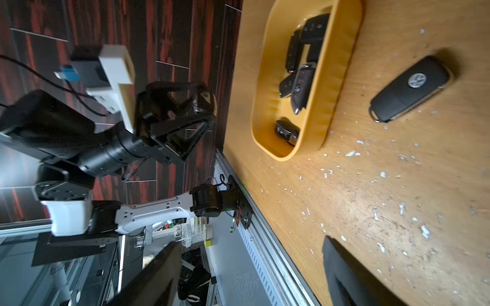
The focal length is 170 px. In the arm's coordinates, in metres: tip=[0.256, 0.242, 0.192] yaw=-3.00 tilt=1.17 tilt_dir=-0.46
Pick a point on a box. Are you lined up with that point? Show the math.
Box: at (334, 87)
Going straight down, the gripper lands at: (249, 249)
Offset right in the image ≈ -0.064 m (measured in the arm's xy plane; from this camera angle, the point appears right of the landing spot)
Offset up in the image ≈ 0.148 m
Image right, in the arm's axes = (cos(yaw), sin(yaw)) = (cos(-3.00), sin(-3.00)) = (-0.990, -0.141)
Image up, in the arm's axes = (-sin(yaw), cos(yaw)) = (0.141, -0.990)
Move = offset right × image right + offset up × image up = -0.064 × (-0.990, -0.141) + 0.148 × (0.141, -0.990) = (0.084, -0.137) m
Target = tip + move = (0.256, 0.242) + (0.084, -0.137) = (0.340, 0.105) m
Length of the move = √(0.084² + (-0.137)²) = 0.161 m
Lined up (within 0.02 m)? 0.161 ≥ 0.02, so no
